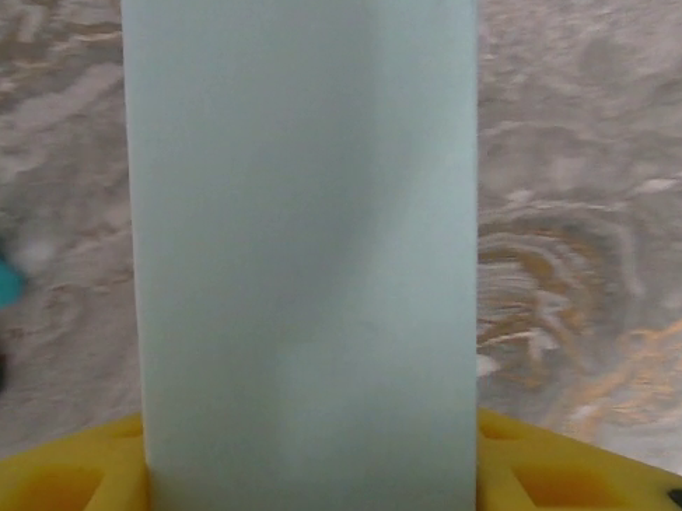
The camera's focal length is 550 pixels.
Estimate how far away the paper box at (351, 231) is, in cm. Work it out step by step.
Real size ≈ 4.0 cm
Edges: (133, 231), (476, 231)
Size in pixels = 476 - 133 = 343 px
Depth = focal length × real size / size in pixels = 550 × 4.0 / 343 = 6.4 cm
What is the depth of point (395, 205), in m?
0.061
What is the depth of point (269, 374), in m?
0.065
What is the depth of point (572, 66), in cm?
14.7
